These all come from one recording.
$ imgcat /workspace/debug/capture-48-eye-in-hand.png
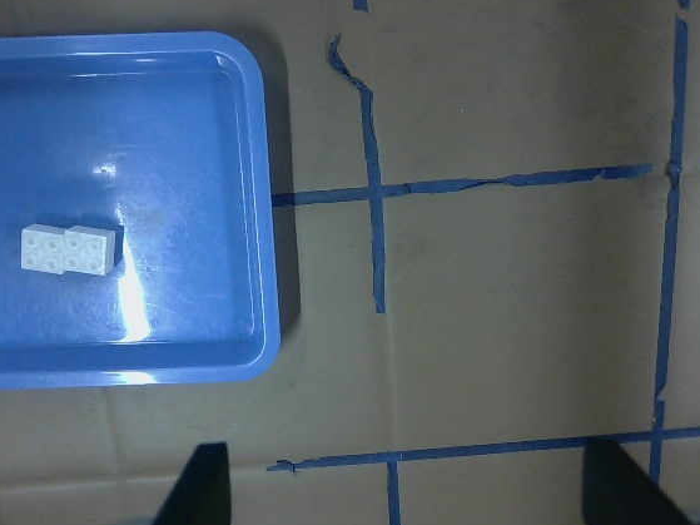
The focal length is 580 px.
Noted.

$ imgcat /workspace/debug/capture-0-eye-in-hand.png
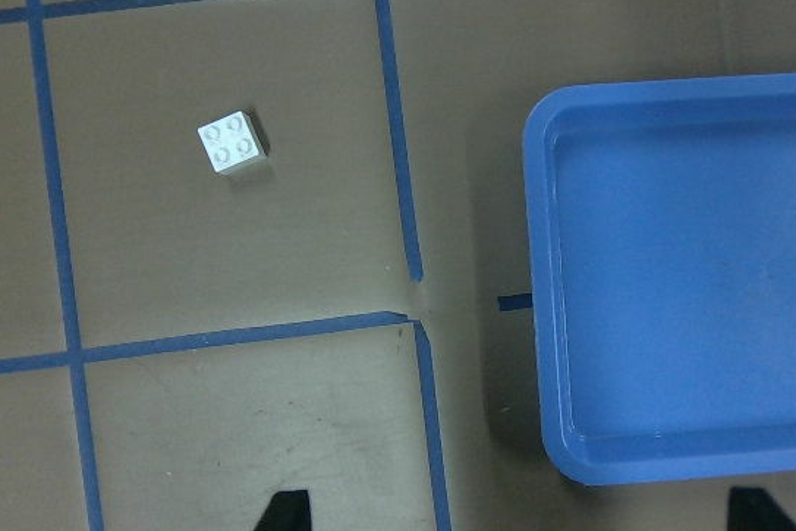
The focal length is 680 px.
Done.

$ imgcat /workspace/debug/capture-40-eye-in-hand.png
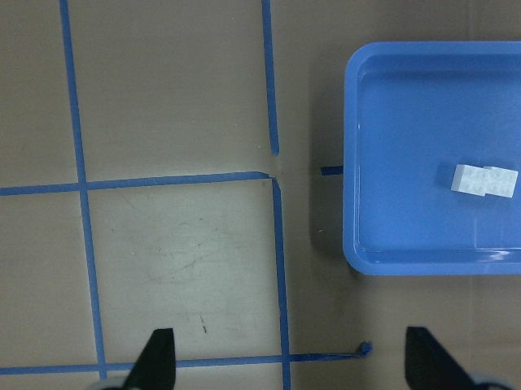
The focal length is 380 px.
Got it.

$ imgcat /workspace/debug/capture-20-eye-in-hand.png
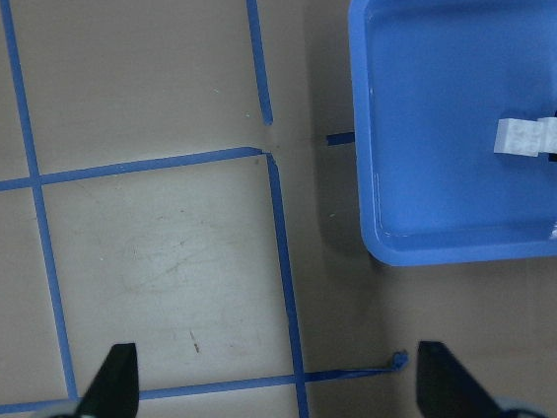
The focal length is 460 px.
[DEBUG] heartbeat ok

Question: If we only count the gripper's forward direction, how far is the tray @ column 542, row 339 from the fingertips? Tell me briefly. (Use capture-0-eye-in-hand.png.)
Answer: Roughly 28.7 centimetres ahead of the tips.

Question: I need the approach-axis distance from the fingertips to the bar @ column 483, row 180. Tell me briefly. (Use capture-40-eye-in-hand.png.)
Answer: 28.5 centimetres along the approach axis.

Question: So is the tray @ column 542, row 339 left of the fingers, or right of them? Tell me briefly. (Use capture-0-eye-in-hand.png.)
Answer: Right, judging by the image.

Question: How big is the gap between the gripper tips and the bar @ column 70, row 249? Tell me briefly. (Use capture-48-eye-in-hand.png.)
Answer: 37.2 centimetres away.

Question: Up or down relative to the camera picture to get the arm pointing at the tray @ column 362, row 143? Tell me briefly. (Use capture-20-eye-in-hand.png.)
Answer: Nudge it up.

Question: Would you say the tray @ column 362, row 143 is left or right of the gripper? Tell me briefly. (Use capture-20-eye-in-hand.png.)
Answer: Pretty sure it's right.

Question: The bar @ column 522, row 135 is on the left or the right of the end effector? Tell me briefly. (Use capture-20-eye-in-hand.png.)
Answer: Should be right.

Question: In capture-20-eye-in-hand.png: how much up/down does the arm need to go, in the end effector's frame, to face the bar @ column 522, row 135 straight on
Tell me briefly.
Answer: Around 7.4 centimetres up, I think.

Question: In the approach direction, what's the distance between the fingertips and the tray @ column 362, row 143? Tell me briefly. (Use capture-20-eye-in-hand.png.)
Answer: About 26.3 centimetres along the axis.

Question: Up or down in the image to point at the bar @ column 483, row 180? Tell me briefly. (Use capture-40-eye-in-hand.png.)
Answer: Go up to aim at the bar @ column 483, row 180.

